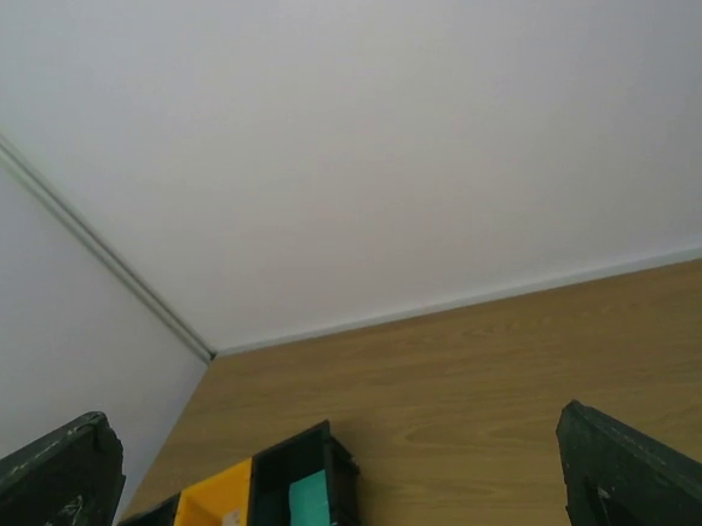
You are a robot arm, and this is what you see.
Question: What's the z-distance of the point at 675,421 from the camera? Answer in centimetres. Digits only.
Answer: 46.2

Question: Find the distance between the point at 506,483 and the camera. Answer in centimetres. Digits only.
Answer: 50.2

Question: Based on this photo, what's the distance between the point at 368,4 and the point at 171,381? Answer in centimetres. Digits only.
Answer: 82.5

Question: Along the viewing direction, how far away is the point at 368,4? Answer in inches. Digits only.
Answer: 20.9

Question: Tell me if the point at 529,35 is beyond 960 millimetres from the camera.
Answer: no

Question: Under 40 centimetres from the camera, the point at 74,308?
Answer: no

